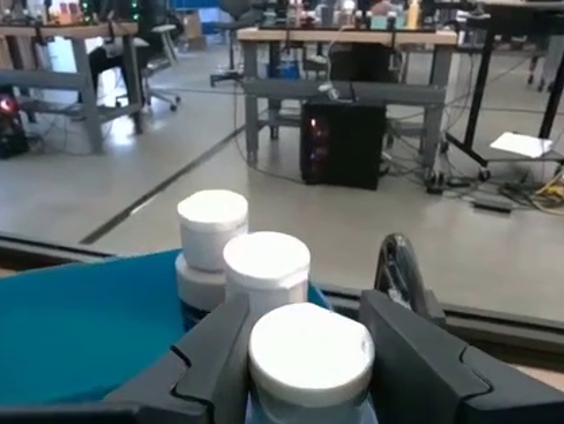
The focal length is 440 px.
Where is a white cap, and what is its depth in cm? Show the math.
Pixel: (309, 345)
Edges: (250, 354), (373, 354)
Size in the image = 373 - 250 = 123 px
Actual size ≈ 2.5 cm
Distance = focal length · actual size / size in the image = 440 · 2.5 / 123 = 8.9 cm
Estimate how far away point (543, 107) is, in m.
3.86
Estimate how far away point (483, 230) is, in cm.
213.1
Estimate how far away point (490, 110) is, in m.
3.81
